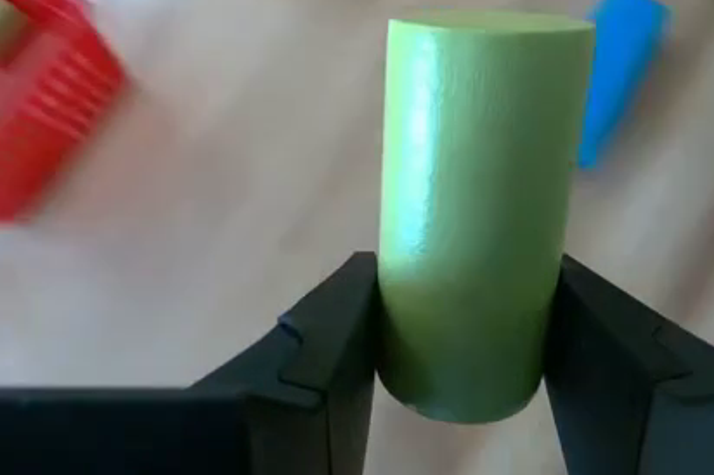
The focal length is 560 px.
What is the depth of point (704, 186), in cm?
22.9
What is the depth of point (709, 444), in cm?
5.4
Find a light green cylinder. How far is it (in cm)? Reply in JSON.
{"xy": [489, 68], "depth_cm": 7.2}
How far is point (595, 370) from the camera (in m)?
0.076
